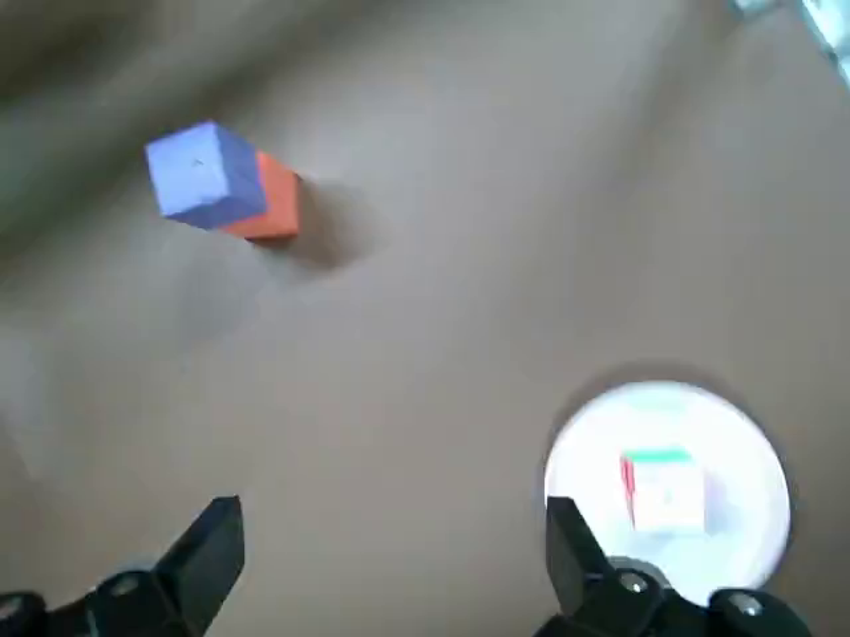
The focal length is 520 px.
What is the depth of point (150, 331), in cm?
53.5
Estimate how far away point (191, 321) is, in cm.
52.5
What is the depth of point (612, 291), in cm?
44.4
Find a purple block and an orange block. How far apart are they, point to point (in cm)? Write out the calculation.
Purple block: at (205, 171), depth ≈ 38.1 cm
Orange block: at (279, 222), depth ≈ 46.3 cm
Gap in the image plane ≈ 3.9 cm
Depth gap = 46.3 − 38.1 = 8.2 cm
Straight-line distance = √(gap in the image plane² + depth gap²) = √(3.9² + 8.2²) = 9.1 cm
